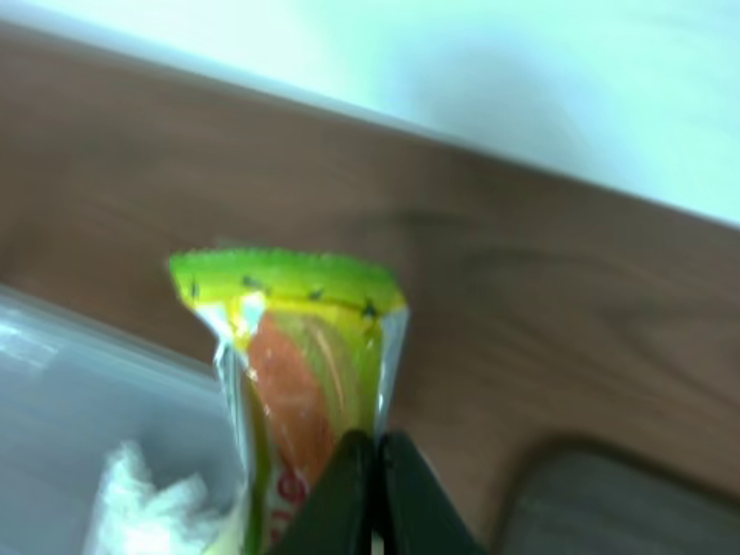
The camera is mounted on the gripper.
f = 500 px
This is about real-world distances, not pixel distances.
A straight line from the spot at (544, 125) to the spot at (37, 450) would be 0.390 meters long.
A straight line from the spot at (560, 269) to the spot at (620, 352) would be 0.070 meters long.
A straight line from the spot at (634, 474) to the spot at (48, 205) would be 0.441 meters long.
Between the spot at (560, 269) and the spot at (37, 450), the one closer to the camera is the spot at (37, 450).
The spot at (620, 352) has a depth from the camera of 0.341 meters.
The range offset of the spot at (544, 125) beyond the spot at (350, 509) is 0.286 meters.
